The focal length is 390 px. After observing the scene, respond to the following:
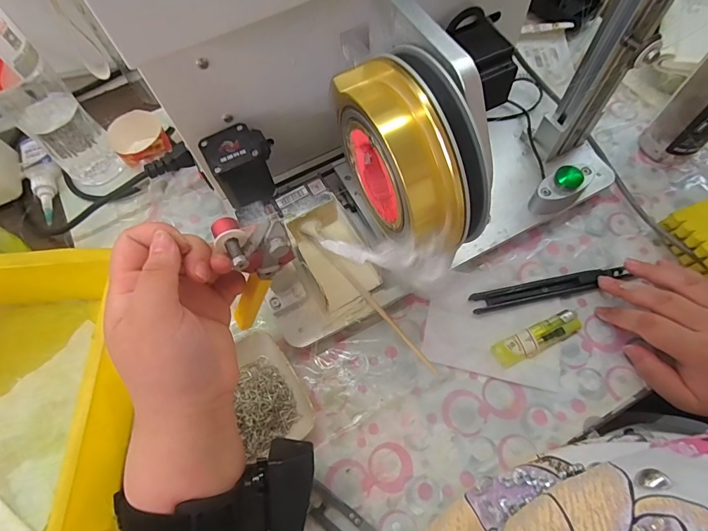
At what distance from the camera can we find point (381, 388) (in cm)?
32.7

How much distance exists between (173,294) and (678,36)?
0.541 m

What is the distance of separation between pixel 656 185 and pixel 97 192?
0.589m

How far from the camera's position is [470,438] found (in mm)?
308

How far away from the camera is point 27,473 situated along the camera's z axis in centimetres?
30.3

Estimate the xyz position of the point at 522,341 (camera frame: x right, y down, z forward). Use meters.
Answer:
(0.139, 0.063, 0.324)

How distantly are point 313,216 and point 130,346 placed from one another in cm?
19.4

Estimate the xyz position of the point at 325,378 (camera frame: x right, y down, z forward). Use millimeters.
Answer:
(-24, 96, 334)

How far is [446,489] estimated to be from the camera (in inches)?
11.57

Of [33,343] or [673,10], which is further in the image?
[673,10]

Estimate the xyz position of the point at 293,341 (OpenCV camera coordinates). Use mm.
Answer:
(-51, 64, 329)

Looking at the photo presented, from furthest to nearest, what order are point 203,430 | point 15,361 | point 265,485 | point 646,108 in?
point 646,108, point 15,361, point 265,485, point 203,430

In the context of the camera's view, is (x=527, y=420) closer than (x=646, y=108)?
Yes

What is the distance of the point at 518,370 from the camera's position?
0.322 m

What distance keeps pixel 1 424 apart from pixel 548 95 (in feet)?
1.858

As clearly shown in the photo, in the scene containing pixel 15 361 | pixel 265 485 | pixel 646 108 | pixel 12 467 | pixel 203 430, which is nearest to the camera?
pixel 203 430

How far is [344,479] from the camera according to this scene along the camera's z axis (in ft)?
0.985

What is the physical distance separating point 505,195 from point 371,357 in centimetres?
19.6

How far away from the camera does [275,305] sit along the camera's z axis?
0.333 meters

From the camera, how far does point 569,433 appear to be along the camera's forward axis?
0.304 metres

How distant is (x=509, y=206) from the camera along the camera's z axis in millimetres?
365

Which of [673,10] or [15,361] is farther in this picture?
[673,10]

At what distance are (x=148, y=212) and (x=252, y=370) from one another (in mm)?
209
